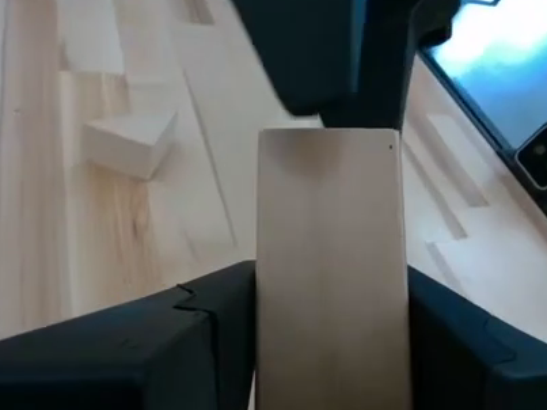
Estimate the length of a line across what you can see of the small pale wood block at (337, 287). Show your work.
Actual size ≈ 3.0 cm
Opposite edges: (257, 287), (406, 287)
Apparent size = 406 - 257 = 149 px
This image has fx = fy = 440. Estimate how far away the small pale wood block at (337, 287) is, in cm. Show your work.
Distance from the camera = focal length × actual size / apparent size = 440 × 3.0 / 149 = 8.9 cm
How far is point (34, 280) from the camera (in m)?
0.210
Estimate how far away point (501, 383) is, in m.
0.056
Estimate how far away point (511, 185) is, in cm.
38.5
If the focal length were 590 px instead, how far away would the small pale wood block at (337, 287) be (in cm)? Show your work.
Distance from the camera = focal length × actual size / apparent size = 590 × 3.0 / 149 = 11.9 cm
